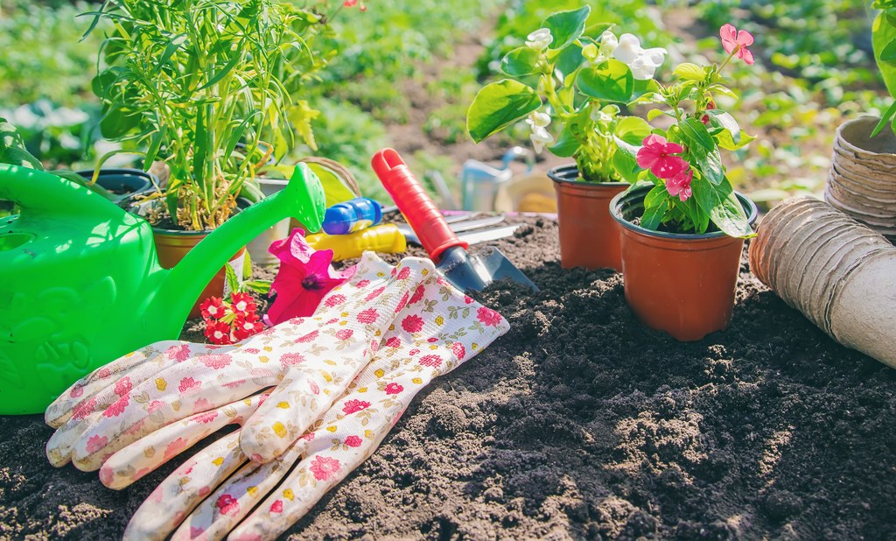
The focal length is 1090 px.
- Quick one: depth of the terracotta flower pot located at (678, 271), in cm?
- About 74.5cm
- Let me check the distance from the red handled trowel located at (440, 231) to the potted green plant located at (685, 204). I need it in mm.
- About 209mm
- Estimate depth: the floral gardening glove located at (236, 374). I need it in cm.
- About 68.4cm
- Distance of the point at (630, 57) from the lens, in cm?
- About 76.6cm
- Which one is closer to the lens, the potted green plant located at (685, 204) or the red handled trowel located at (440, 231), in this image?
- The potted green plant
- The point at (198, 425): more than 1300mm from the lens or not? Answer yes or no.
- No
